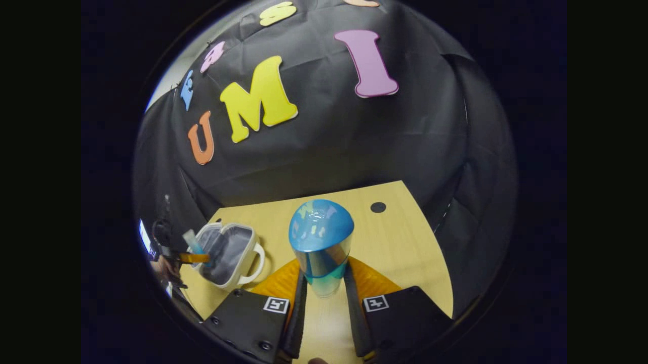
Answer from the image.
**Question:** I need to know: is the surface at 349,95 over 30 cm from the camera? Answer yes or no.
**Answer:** Yes

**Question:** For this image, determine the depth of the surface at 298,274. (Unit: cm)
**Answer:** 11.0 cm

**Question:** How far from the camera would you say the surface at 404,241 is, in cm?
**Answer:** 40.4 cm

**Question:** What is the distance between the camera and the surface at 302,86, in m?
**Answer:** 0.465 m

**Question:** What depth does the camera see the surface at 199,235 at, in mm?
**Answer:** 593 mm

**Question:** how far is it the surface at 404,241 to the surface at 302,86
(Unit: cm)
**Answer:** 65.7 cm

